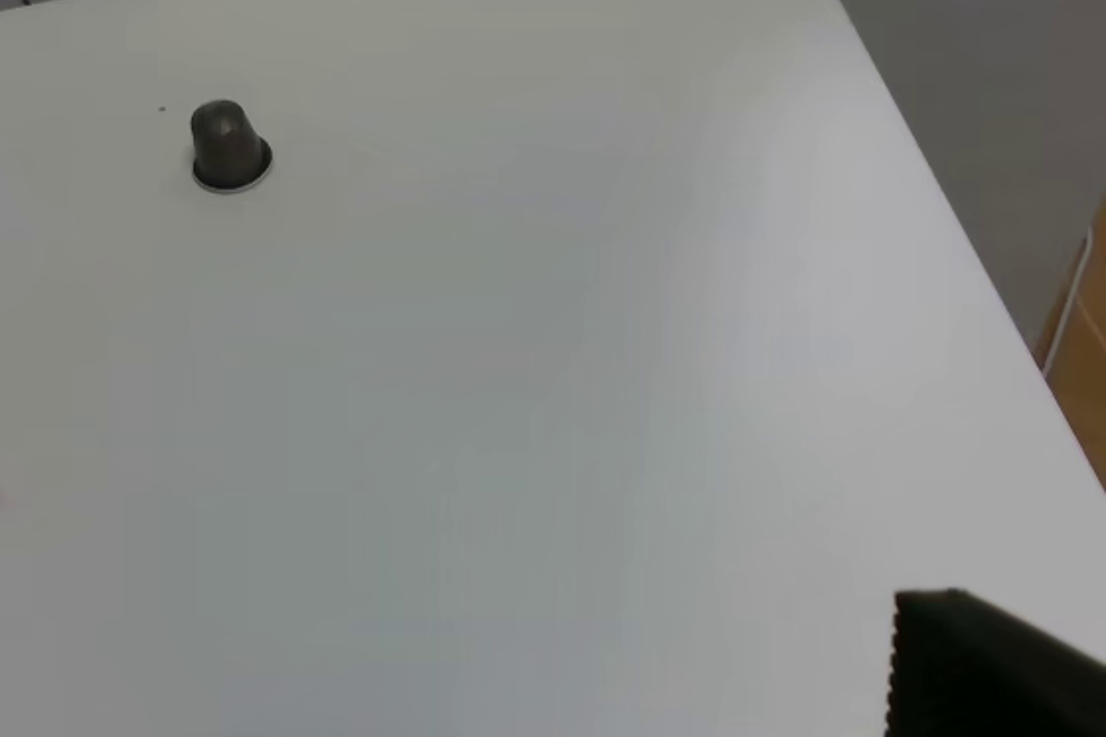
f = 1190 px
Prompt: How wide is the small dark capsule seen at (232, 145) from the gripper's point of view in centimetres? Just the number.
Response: 3.6

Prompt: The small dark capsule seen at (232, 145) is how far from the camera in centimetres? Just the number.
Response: 54.0

